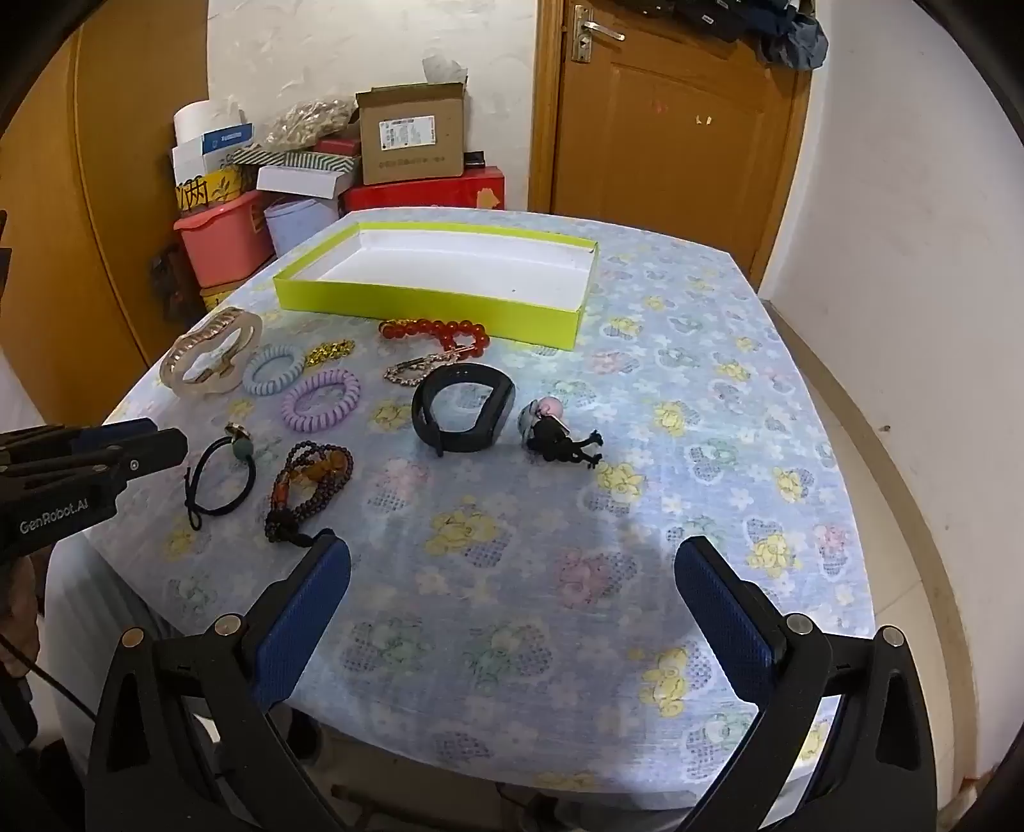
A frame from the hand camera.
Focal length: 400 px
> Please work out how wide the black wristband at pixel (492, 417) is.
roughly 5.6 cm
> Tell me the distance between the shallow lime-green box at pixel (524, 284) and the small figure charm at pixel (542, 429).
Close to 19.2 cm.
> What's the distance to the shallow lime-green box at pixel (524, 284) from the camera position?
Roughly 34.4 cm from the viewpoint.
